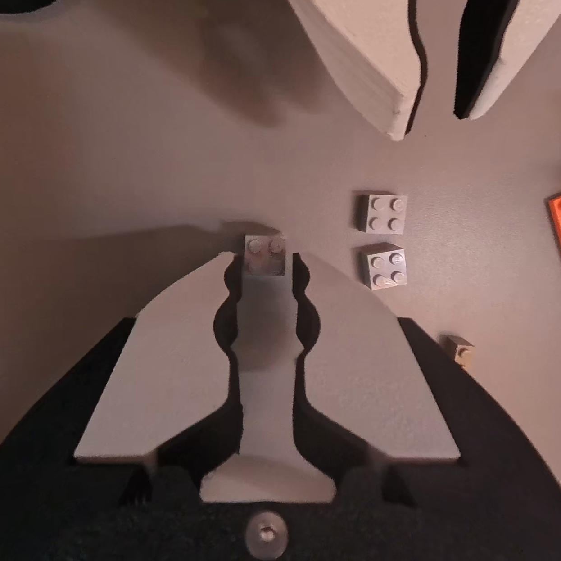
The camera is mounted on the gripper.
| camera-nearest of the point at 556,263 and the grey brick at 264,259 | the grey brick at 264,259 |
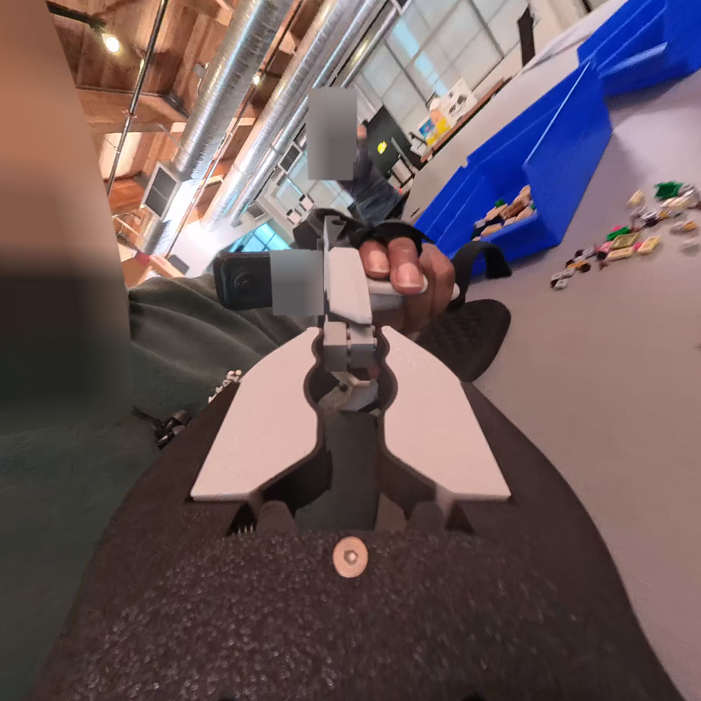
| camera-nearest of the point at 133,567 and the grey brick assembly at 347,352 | the point at 133,567 |
